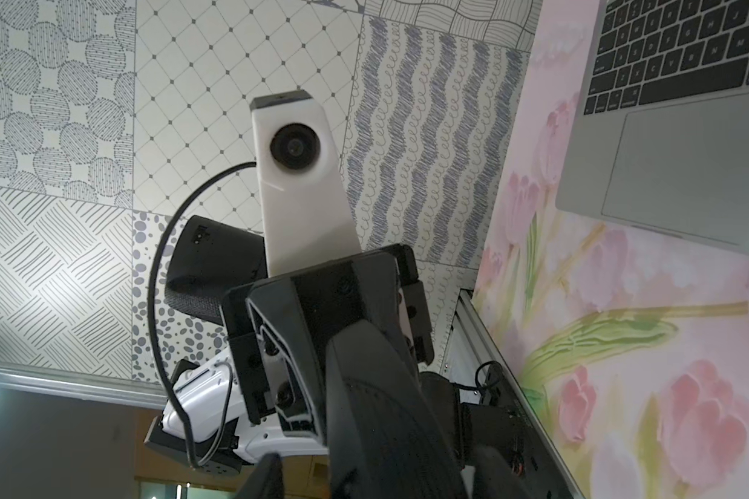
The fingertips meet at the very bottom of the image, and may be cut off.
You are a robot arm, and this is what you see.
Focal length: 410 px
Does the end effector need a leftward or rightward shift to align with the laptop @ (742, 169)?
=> Right.
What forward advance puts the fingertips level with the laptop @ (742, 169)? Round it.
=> 18 centimeters.
